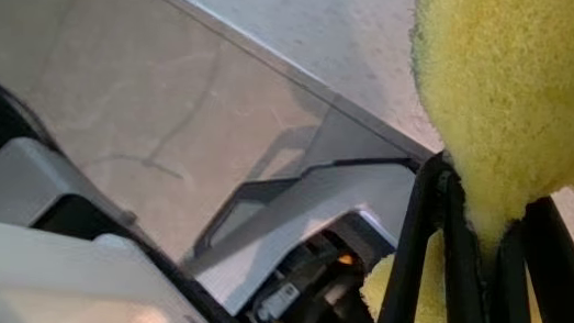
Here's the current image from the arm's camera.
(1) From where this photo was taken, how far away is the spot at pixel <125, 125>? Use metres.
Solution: 1.422 metres
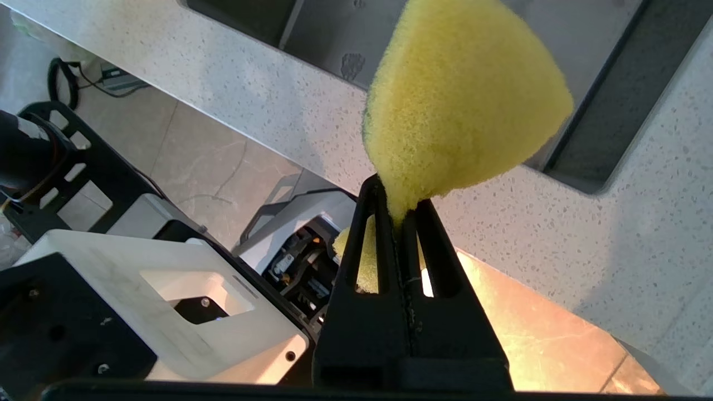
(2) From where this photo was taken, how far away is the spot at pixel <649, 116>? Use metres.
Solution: 0.313 metres
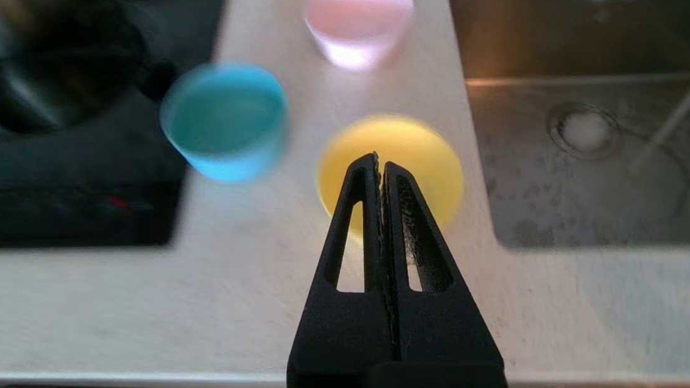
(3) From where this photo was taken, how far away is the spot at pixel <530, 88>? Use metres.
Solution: 0.686 metres
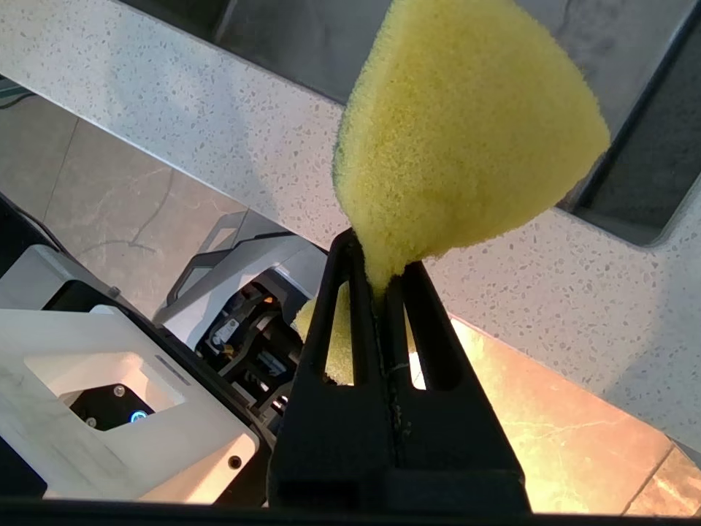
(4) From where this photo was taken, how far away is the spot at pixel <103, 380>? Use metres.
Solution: 0.359 metres
